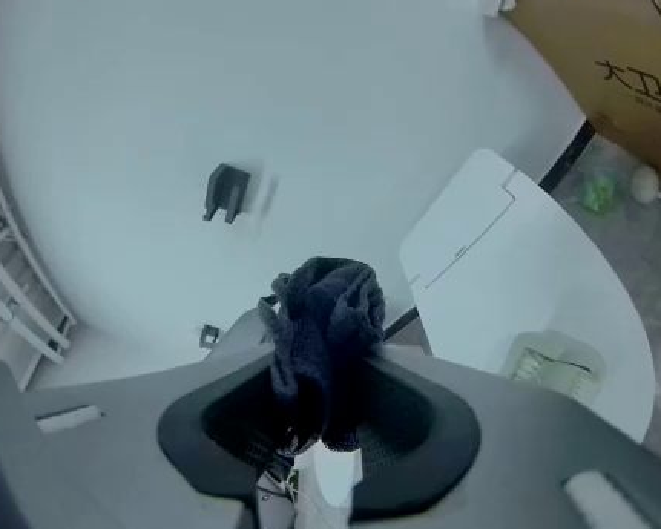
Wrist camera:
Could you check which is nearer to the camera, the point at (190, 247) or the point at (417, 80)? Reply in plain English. For the point at (190, 247) versus the point at (417, 80), closer to the camera is the point at (417, 80).
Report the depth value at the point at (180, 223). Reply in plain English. Seen from the camera, the point at (180, 223) lies at a depth of 76.9 cm.
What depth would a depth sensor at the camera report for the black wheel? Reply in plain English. I'd need a view that shows the black wheel, and this one doesn't.
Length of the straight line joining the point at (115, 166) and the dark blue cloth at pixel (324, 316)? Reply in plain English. The vector from the point at (115, 166) to the dark blue cloth at pixel (324, 316) has a length of 95.0 cm.
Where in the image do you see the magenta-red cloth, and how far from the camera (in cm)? I don't see any magenta-red cloth in this image.
